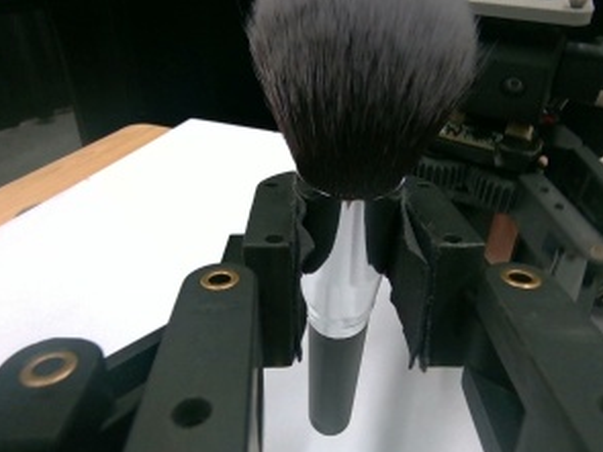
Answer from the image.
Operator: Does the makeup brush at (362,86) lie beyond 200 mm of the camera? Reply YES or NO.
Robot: NO
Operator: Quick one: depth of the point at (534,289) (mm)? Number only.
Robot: 72
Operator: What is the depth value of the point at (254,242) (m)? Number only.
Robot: 0.082
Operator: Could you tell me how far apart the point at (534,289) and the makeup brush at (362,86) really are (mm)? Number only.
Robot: 44
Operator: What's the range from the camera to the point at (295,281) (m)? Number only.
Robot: 0.085
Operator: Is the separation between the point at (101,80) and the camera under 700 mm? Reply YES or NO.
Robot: NO
